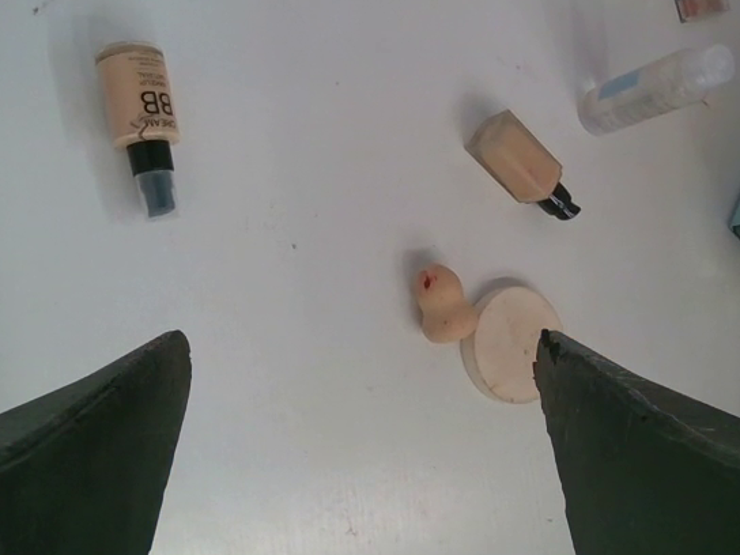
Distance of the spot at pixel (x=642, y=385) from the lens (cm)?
10.3 cm.
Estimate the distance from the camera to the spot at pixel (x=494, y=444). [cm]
43.7 cm.
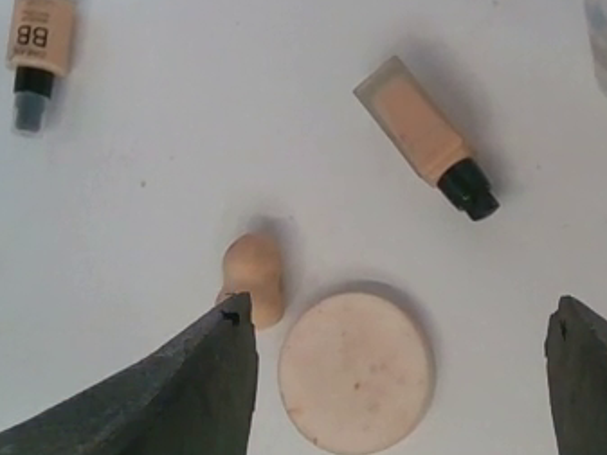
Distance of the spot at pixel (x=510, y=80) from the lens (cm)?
42.1 cm.
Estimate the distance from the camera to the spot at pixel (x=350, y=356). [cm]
42.5 cm.
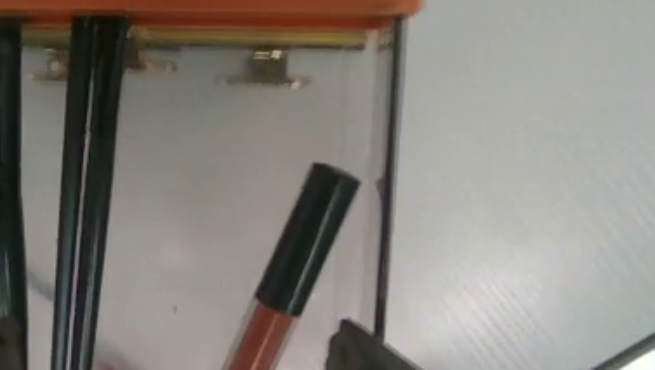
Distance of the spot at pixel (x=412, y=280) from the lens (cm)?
35.8 cm.
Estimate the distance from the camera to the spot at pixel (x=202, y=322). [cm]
36.1 cm.
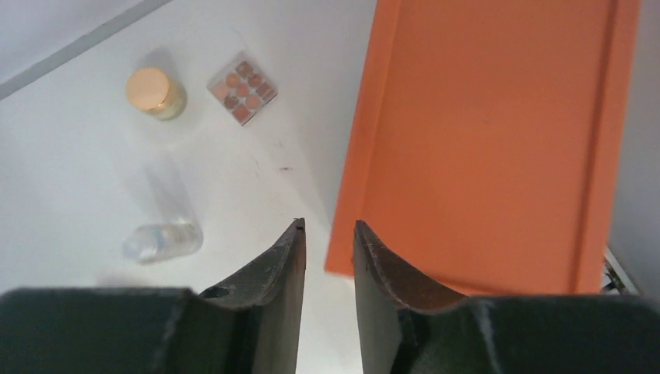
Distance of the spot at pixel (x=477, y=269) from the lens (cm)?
20.1 cm.
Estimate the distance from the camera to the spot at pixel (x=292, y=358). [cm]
9.1 cm.
